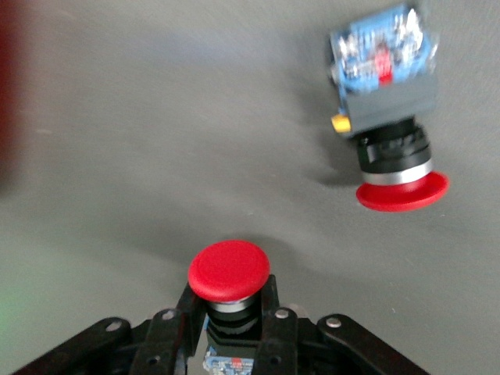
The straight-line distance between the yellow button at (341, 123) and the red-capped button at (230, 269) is 8 cm.
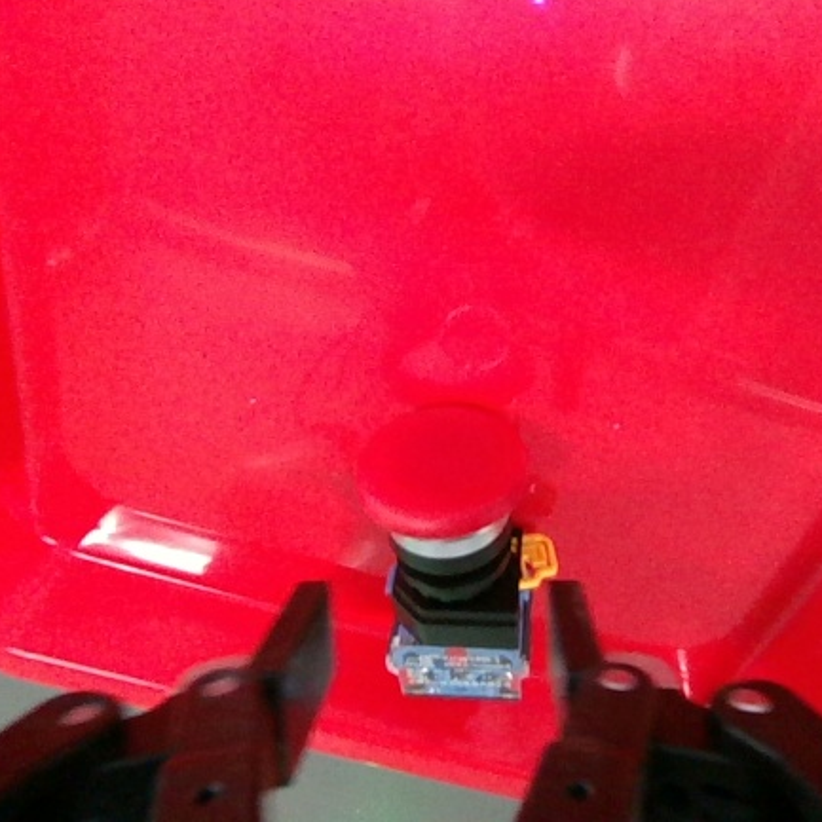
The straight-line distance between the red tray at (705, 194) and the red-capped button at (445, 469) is 8 cm.
